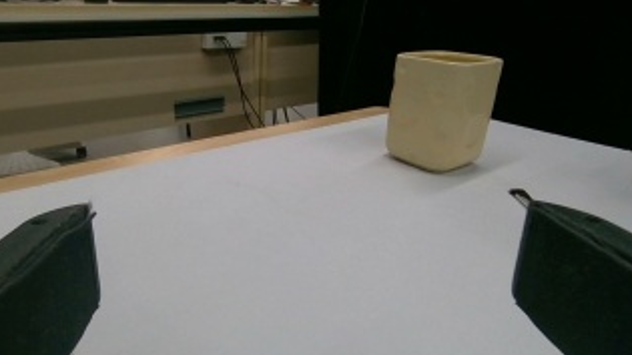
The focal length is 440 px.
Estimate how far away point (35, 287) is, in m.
0.07
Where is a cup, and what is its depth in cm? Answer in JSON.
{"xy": [446, 81], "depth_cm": 39.9}
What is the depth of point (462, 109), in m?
0.41
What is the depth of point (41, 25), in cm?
97.1
